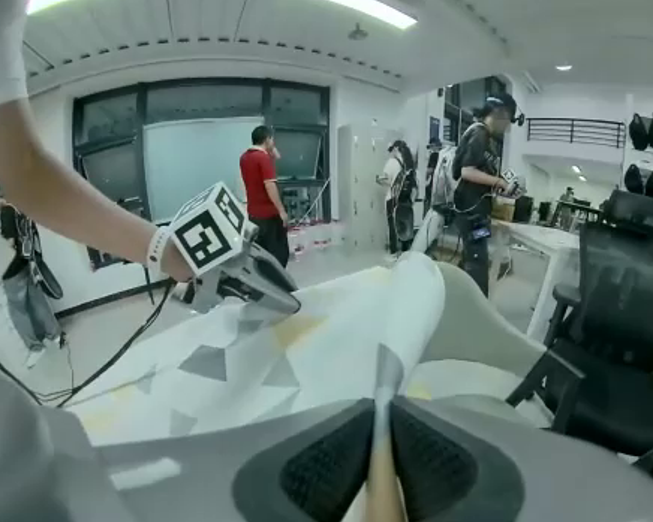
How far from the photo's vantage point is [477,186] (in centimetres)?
113.4

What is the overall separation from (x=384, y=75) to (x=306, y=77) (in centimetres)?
121.3

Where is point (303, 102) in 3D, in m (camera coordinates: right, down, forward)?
(-0.455, -2.460, 3.247)

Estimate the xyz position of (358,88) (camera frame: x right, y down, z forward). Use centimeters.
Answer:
(37.0, -267.8, 308.0)

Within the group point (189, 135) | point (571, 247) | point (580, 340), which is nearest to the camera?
point (580, 340)

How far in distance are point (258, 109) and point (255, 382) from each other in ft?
12.54

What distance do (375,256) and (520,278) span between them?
2.02 meters

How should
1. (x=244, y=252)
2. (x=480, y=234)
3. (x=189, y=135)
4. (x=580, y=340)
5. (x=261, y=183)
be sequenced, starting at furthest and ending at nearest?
(x=189, y=135)
(x=261, y=183)
(x=480, y=234)
(x=580, y=340)
(x=244, y=252)

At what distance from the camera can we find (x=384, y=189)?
10.743 feet

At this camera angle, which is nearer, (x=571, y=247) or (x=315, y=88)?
(x=571, y=247)

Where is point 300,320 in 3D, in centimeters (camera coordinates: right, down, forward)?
(-4.1, 9.0, 34.0)

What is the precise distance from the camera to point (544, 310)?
83.6cm

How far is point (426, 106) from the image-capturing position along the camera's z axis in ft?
11.57

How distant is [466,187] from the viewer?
1172 mm

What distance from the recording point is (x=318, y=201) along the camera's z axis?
3.78 meters

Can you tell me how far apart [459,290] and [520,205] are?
7462mm

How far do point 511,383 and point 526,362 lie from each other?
0.09 meters

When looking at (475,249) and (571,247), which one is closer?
(571,247)

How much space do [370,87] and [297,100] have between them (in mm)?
1156

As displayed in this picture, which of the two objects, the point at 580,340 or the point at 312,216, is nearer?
the point at 580,340

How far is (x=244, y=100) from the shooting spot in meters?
3.01

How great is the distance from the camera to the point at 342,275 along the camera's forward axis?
264.0cm

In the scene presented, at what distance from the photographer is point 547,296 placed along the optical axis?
0.81m
